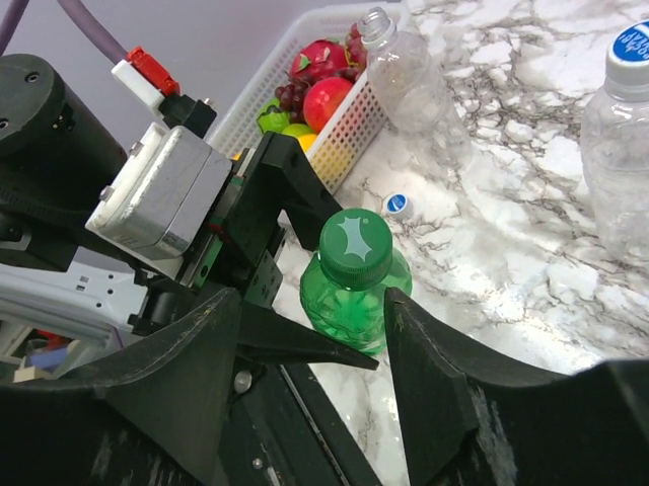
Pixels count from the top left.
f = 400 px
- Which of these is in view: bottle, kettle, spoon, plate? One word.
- Bottle
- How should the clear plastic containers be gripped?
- Gently, to avoid crushing them
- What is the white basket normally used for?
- Holding and carrying items
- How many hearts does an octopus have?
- Three hearts
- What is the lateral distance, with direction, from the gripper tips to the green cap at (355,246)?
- 0.017 m to the right
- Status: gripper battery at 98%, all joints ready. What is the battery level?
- The gripper battery is at 98%.
